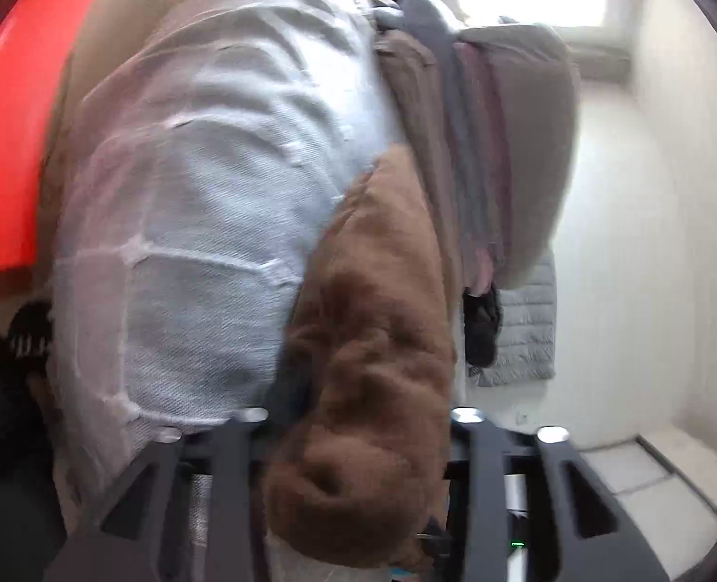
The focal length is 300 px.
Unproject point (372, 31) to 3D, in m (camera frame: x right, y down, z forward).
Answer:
(0.032, -0.561, 0.453)

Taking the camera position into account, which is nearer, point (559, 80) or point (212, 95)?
point (212, 95)

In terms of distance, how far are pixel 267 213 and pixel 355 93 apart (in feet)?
0.762

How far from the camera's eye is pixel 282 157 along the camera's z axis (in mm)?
147

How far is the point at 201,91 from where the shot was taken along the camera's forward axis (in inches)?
4.21

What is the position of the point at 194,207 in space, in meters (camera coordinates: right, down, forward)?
(-0.068, -0.035, 0.106)

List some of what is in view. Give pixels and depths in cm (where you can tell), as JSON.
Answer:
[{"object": "pale blue quilted fabric", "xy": [204, 202], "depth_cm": 10.9}, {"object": "white wall", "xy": [634, 259]}]

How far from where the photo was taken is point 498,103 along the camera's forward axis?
542 millimetres

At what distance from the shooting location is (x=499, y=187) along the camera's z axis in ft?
2.381

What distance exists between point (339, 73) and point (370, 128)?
0.308 ft

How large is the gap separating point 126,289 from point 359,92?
12.82 inches

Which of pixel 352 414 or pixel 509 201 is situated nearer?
pixel 352 414

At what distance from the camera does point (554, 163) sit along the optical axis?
58.4 cm

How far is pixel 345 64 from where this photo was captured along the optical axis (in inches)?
9.92

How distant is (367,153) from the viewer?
0.296m

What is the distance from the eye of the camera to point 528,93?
0.462m

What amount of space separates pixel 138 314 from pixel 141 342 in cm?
1.2

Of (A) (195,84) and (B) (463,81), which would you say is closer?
(A) (195,84)
